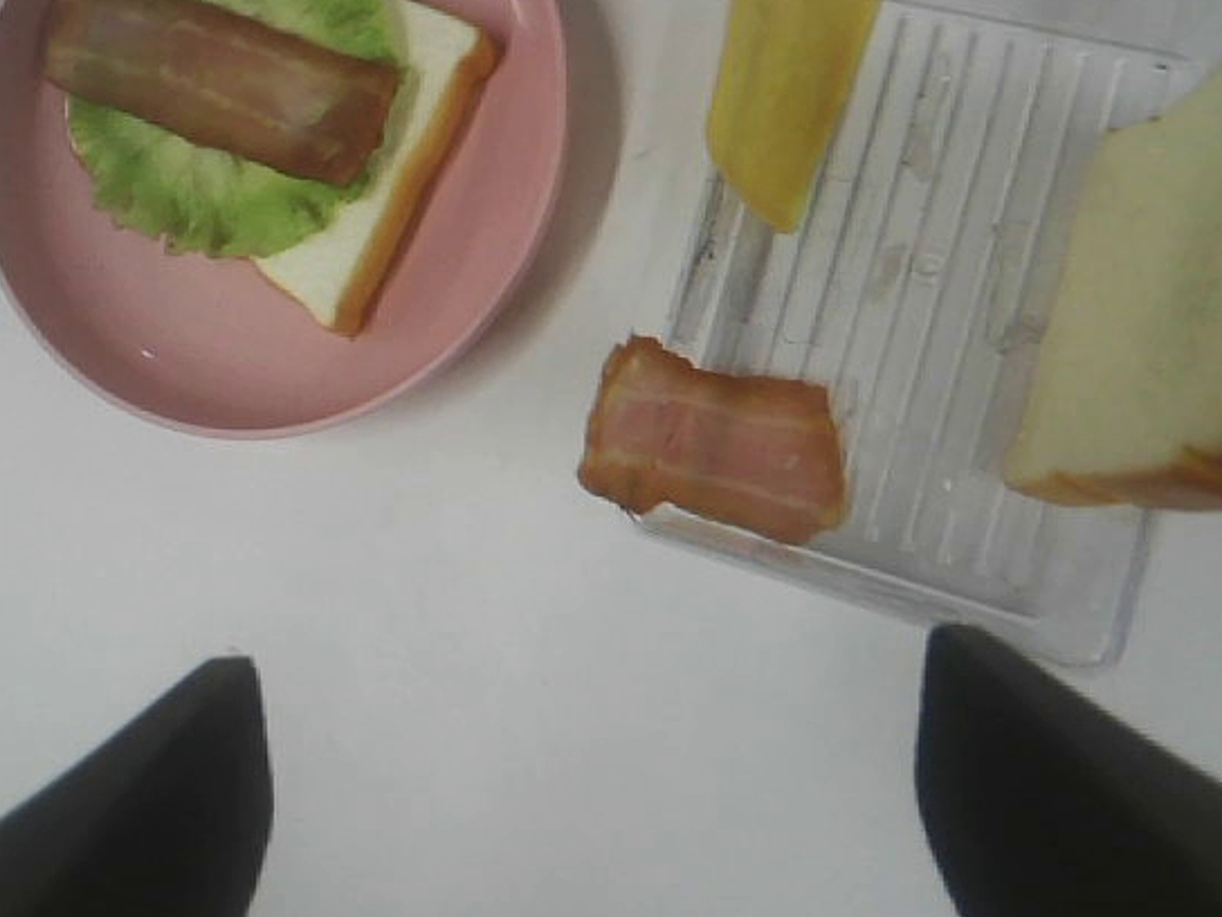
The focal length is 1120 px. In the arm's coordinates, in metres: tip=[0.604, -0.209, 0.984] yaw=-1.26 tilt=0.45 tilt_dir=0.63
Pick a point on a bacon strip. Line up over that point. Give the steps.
Bacon strip: at (735, 448)
Where the gripper would land: (666, 574)
Offset right in the picture ≈ 0.021 m
Offset up in the picture ≈ 0.039 m
Picture right, in the arm's axes = (cos(yaw), sin(yaw)) = (cos(-1.26), sin(-1.26)) = (0.306, -0.952)
Picture up, in the arm's axes = (-sin(yaw), cos(yaw)) = (0.952, 0.306)
Move = offset right × picture right + offset up × picture up = 0.021 × (0.306, -0.952) + 0.039 × (0.952, 0.306) = (0.044, -0.008) m
Goal = tip + move = (0.604, -0.209) + (0.044, -0.008) = (0.648, -0.217) m
Distance to move = √(0.044² + (-0.008)²) = 0.045 m
Lined up to begin with (within 0.02 m)? 0.045 ≥ 0.02, so no
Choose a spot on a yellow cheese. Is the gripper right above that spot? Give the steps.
Yellow cheese: at (805, 10)
Where the gripper would land: (666, 574)
Offset right in the picture ≈ 0.040 m
Offset up in the picture ≈ 0.163 m
Picture right, in the arm's axes = (cos(yaw), sin(yaw)) = (cos(-1.26), sin(-1.26)) = (0.306, -0.952)
Picture up, in the arm's axes = (-sin(yaw), cos(yaw)) = (0.952, 0.306)
Move = offset right × picture right + offset up × picture up = 0.040 × (0.306, -0.952) + 0.163 × (0.952, 0.306) = (0.167, 0.012) m
Goal = tip + move = (0.604, -0.209) + (0.167, 0.012) = (0.771, -0.197) m
Distance to move = √(0.167² + 0.012²) = 0.167 m
Lined up (within 0.02 m)? 0.167 ≥ 0.02, so no
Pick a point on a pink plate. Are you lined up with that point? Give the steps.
Pink plate: at (185, 340)
Where the gripper would land: (666, 574)
Offset right in the picture ≈ -0.162 m
Offset up in the picture ≈ 0.076 m
Picture right, in the arm's axes = (cos(yaw), sin(yaw)) = (cos(-1.26), sin(-1.26)) = (0.306, -0.952)
Picture up, in the arm's axes = (-sin(yaw), cos(yaw)) = (0.952, 0.306)
Move = offset right × picture right + offset up × picture up = -0.162 × (0.306, -0.952) + 0.076 × (0.952, 0.306) = (0.023, 0.177) m
Goal = tip + move = (0.604, -0.209) + (0.023, 0.177) = (0.627, -0.032) m
Distance to move = √(0.023² + 0.177²) = 0.178 m
Lined up (within 0.02 m)? 0.178 ≥ 0.02, so no
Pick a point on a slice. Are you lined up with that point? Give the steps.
Slice: at (1160, 403)
Where the gripper would land: (666, 574)
Offset right in the picture ≈ 0.110 m
Offset up in the picture ≈ 0.045 m
Picture right, in the arm's axes = (cos(yaw), sin(yaw)) = (cos(-1.26), sin(-1.26)) = (0.306, -0.952)
Picture up, in the arm's axes = (-sin(yaw), cos(yaw)) = (0.952, 0.306)
Move = offset right × picture right + offset up × picture up = 0.110 × (0.306, -0.952) + 0.045 × (0.952, 0.306) = (0.076, -0.091) m
Goal = tip + move = (0.604, -0.209) + (0.076, -0.091) = (0.680, -0.300) m
Distance to move = √(0.076² + (-0.091)²) = 0.119 m
Lined up (within 0.02 m)? 0.119 ≥ 0.02, so no
